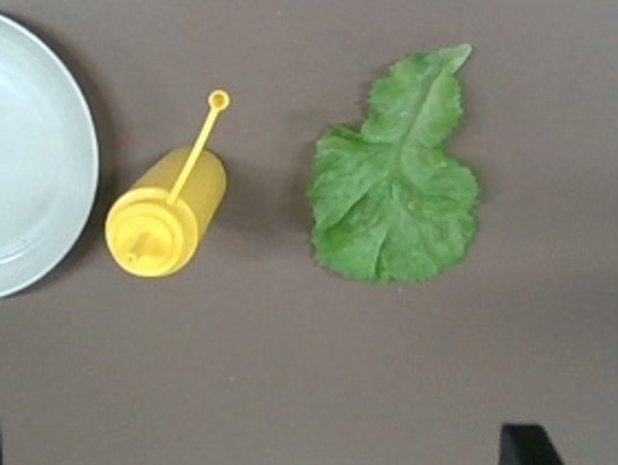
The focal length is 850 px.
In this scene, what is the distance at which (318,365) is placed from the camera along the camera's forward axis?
605 mm

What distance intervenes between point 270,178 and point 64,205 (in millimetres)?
138

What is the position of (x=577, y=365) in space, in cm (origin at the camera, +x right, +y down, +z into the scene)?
(18.7, 9.1, 60.2)

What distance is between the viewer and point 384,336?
59.9 centimetres

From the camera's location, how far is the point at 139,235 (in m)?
0.422

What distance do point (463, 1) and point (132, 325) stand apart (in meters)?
0.315

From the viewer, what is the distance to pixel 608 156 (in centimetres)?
56.3

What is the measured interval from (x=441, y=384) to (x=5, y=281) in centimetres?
30.6

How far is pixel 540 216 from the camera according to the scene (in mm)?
574

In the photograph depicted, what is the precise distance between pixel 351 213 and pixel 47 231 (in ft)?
0.667

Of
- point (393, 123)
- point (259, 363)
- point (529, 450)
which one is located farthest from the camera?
point (259, 363)

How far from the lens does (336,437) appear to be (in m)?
0.619

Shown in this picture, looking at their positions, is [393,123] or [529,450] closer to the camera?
[529,450]

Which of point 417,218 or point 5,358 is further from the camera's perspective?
point 5,358

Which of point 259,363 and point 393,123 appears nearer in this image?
point 393,123

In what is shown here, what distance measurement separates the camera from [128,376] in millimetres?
610

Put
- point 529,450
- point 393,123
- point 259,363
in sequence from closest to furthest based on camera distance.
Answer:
point 529,450 < point 393,123 < point 259,363

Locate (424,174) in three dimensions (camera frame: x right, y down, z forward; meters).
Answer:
(0.074, -0.038, 0.548)

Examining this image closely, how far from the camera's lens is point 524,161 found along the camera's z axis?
22.23 inches

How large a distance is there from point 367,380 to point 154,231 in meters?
0.243

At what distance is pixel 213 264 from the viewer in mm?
587

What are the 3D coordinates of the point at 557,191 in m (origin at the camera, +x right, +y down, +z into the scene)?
(0.167, -0.028, 0.570)

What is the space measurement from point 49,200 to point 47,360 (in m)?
0.118
